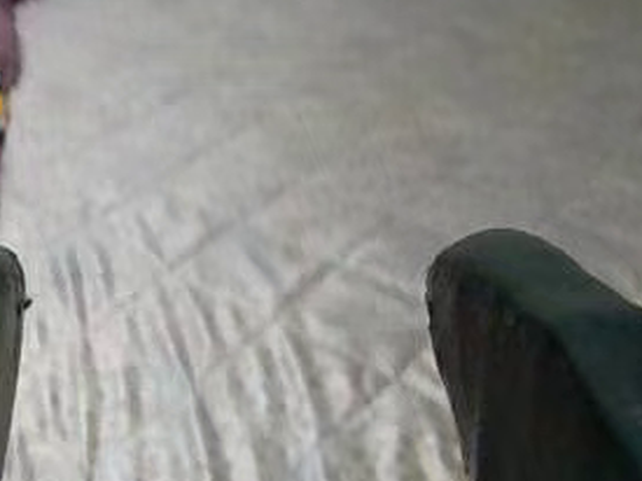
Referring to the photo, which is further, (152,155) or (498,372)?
(152,155)

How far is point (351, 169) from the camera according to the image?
0.88 m

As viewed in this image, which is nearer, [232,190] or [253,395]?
[253,395]

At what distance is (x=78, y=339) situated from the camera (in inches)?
25.39

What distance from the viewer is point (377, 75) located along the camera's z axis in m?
1.05

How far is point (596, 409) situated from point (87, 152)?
0.81 m

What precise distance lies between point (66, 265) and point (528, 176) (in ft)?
1.43

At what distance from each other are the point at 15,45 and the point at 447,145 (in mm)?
462

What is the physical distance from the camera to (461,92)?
41.10 inches

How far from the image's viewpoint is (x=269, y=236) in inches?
30.67

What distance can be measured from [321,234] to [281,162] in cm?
11.3

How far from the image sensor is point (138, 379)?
624 millimetres

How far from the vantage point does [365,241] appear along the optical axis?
0.79 m

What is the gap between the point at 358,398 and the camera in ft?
2.11

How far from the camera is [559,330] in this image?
82 mm

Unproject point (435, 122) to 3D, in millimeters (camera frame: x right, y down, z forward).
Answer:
(110, -118, 976)

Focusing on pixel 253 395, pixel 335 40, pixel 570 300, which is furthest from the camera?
pixel 335 40

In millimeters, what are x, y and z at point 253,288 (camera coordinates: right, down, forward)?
(-53, 36, 722)

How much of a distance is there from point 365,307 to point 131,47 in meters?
0.48

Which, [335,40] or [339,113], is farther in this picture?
[335,40]

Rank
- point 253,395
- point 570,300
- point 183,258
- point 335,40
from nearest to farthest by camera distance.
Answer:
point 570,300 < point 253,395 < point 183,258 < point 335,40

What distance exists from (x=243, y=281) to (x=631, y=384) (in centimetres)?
65.6

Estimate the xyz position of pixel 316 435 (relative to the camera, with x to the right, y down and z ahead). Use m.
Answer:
(-0.005, 0.122, 0.609)
